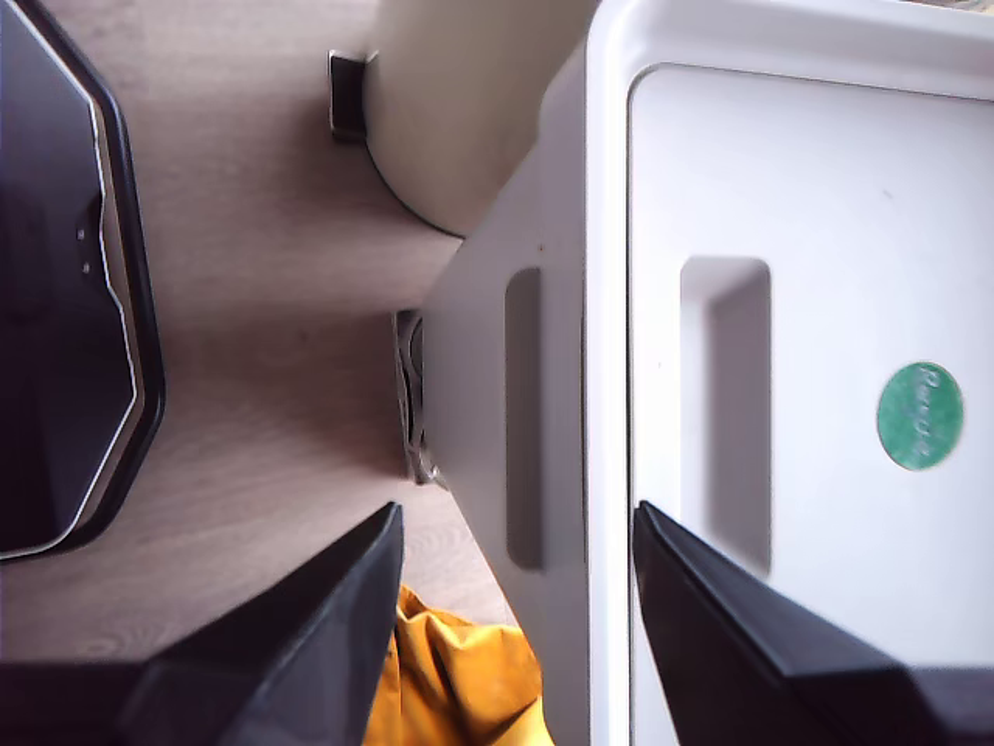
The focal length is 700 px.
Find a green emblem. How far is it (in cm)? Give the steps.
Pixel: (920, 414)
Endpoints: (920, 362), (920, 470)
Apparent size = 470 - 362 = 108 px
True size ≈ 3.6 cm
Distance from the camera = focal length * true size / apparent size = 700 * 3.6 / 108 = 23.3 cm
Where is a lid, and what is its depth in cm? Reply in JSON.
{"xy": [808, 280], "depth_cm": 22.5}
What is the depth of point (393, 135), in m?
0.70
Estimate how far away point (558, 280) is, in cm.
19.9
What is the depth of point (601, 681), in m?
0.18
